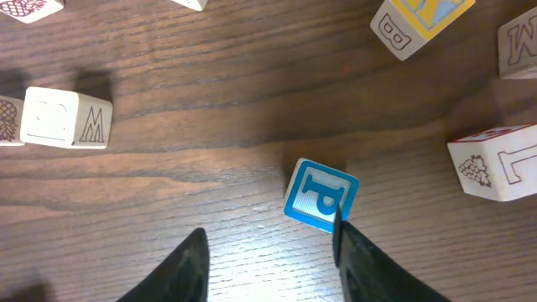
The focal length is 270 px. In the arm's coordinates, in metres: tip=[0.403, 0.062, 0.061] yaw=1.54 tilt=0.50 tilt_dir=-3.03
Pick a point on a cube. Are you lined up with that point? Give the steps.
Cube: at (12, 105)
Where the gripper would land: (274, 215)
Error right in the picture ~ -0.161 m
Error up in the picture ~ 0.065 m
Picture right, in the arm's axes = (cos(yaw), sin(yaw)) = (cos(1.54), sin(1.54)) = (0.031, 1.000)
Picture up, in the arm's axes = (-sin(yaw), cos(yaw)) = (-1.000, 0.031)
Move = error right * picture right + error up * picture up = -0.161 * (0.031, 1.000) + 0.065 * (-1.000, 0.031) = (-0.070, -0.159) m
Goal = tip + move = (0.403, 0.062) + (-0.070, -0.159) = (0.333, -0.097) m
Distance to move = sqrt((-0.070)**2 + (-0.159)**2) = 0.174 m
Lined up (within 0.02 m)? 0.174 >= 0.02, so no
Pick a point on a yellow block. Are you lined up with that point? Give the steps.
Yellow block: at (430, 13)
Where the gripper would land: (274, 215)
Error right in the picture ~ 0.075 m
Error up in the picture ~ 0.103 m
Picture right, in the arm's axes = (cos(yaw), sin(yaw)) = (cos(1.54), sin(1.54)) = (0.031, 1.000)
Picture up, in the arm's axes = (-sin(yaw), cos(yaw)) = (-1.000, 0.031)
Move = error right * picture right + error up * picture up = 0.075 * (0.031, 1.000) + 0.103 * (-1.000, 0.031) = (-0.101, 0.078) m
Goal = tip + move = (0.403, 0.062) + (-0.101, 0.078) = (0.302, 0.140) m
Distance to move = sqrt((-0.101)**2 + 0.078**2) = 0.128 m
Lined up (within 0.02 m)? 0.128 >= 0.02, so no
